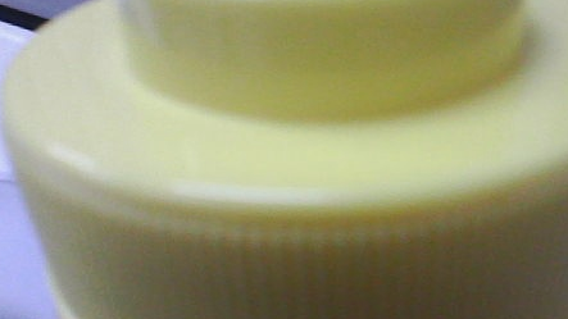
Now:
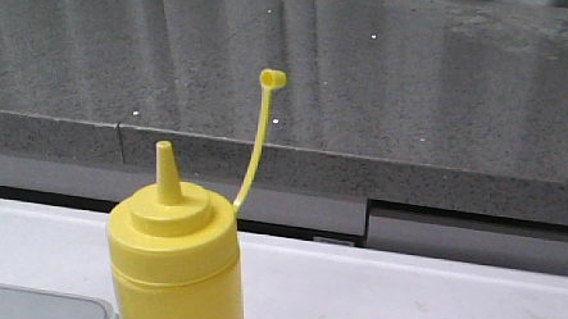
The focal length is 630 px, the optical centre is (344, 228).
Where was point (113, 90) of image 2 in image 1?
out of view
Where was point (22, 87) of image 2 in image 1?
out of view
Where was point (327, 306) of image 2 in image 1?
out of view
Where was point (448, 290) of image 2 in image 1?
out of view
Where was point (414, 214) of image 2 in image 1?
out of view
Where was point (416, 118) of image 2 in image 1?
out of view
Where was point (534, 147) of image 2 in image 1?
out of view
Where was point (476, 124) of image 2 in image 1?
out of view
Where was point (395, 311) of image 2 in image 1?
out of view
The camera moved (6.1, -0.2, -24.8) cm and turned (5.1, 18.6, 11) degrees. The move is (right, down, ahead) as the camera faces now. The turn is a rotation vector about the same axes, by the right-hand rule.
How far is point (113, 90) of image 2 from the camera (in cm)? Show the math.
In image 1: out of view, so can't triangulate
Estimated depth: about 61.9 cm
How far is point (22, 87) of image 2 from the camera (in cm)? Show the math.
In image 1: out of view, so can't triangulate
Estimated depth: about 61.3 cm
